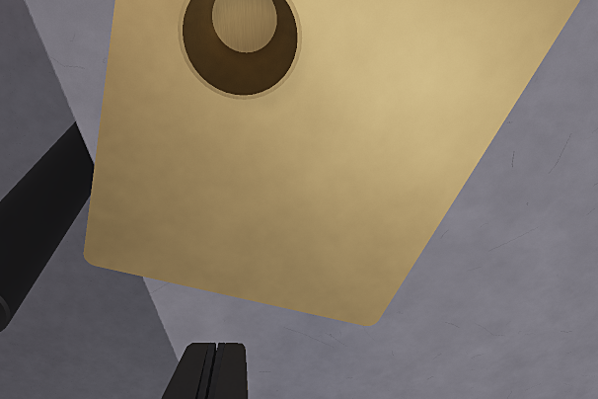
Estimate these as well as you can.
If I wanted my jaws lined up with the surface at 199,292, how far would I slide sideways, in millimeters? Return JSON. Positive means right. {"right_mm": -92}
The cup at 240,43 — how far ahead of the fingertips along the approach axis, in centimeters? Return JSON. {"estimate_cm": 30.8}
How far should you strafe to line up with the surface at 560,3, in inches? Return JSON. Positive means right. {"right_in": 9.1}
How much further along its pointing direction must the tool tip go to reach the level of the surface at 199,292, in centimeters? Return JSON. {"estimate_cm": 30.7}
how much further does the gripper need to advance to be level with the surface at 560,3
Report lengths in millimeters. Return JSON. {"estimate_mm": 328}
